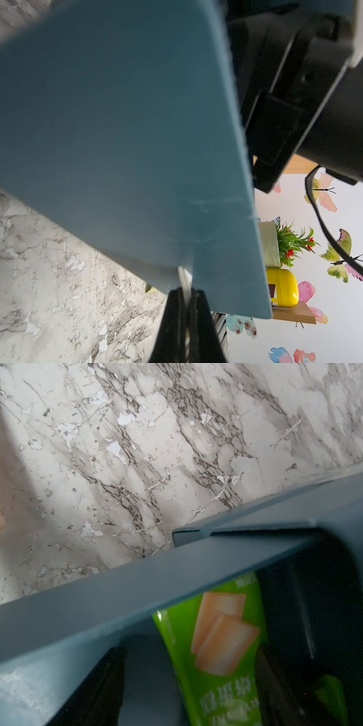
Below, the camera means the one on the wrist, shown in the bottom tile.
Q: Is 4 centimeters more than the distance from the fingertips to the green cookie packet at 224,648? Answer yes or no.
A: yes
